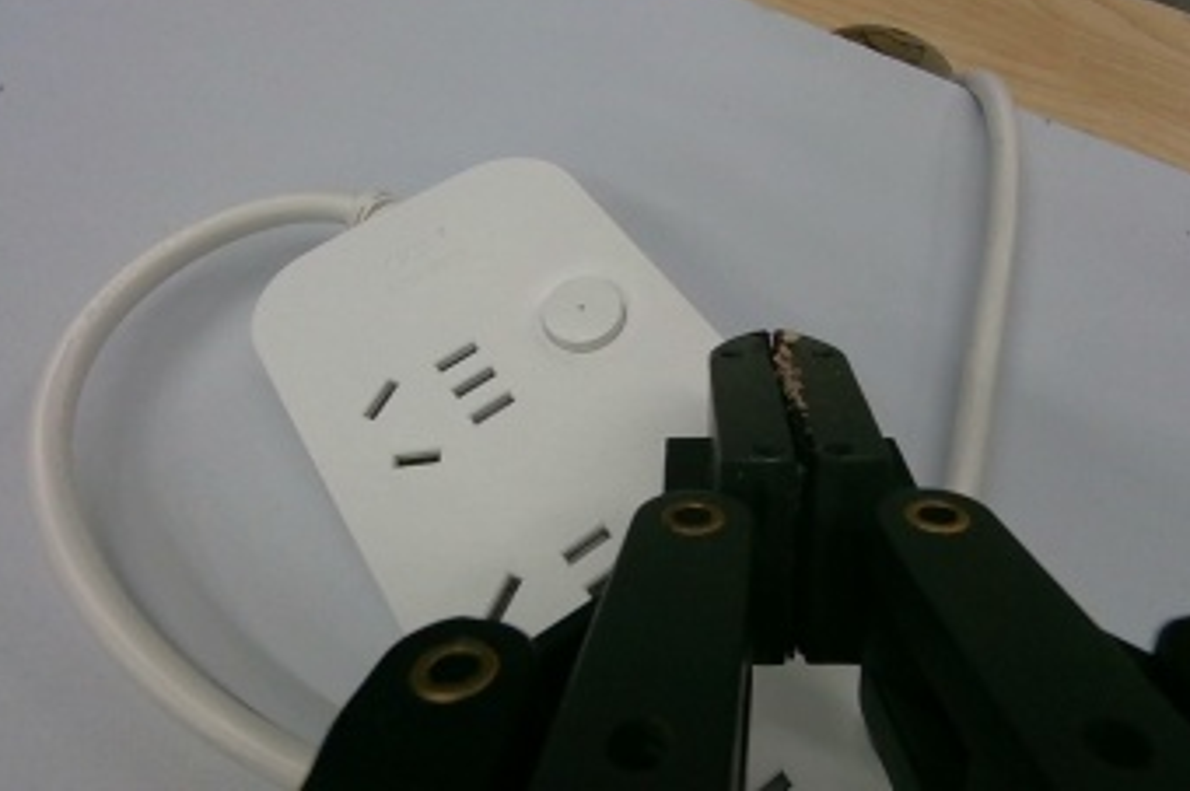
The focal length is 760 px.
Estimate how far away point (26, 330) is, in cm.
17.1
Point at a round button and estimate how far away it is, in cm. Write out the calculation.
Position in the image: (582, 313)
Edge pixels: (544, 315), (624, 315)
Apparent size = 624 − 544 = 80 px
Real size ≈ 1.4 cm
Distance from the camera = focal length × real size ÷ apparent size = 760 × 1.4 ÷ 80 = 13.3 cm
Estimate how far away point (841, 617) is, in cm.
7.8
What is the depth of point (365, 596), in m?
0.144
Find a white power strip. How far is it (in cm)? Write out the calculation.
Position in the image: (484, 344)
Edge pixels: (329, 490), (688, 301)
Apparent size = √((688 − 329)² + (490 − 301)²) = 406 px
Real size ≈ 6.7 cm
Distance from the camera = focal length × real size ÷ apparent size = 760 × 6.7 ÷ 406 = 12.5 cm
